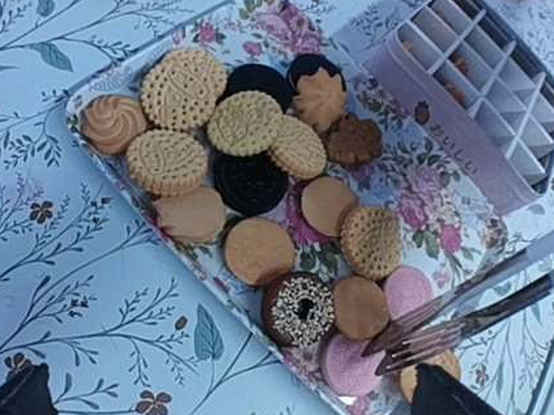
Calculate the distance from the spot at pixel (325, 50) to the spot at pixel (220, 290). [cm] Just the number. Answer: 21.4
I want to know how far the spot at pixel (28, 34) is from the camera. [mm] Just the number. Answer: 263
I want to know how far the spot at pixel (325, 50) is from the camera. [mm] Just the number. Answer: 346
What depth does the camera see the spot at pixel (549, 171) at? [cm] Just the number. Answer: 33.3
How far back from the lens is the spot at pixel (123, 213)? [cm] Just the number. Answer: 25.0
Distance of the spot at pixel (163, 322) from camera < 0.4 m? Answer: Yep.
